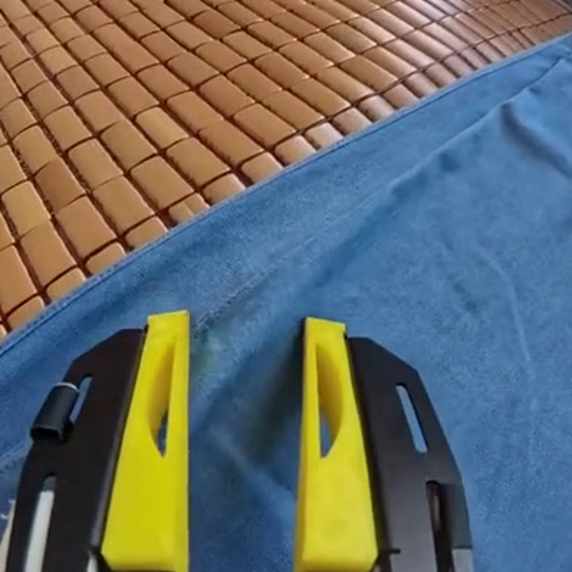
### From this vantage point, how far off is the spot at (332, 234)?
I'd say 8.2 in.

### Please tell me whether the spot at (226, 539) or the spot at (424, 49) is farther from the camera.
The spot at (424, 49).

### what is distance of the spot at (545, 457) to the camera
The camera is 6.9 in from the spot at (545, 457).

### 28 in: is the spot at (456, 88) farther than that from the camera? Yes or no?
no

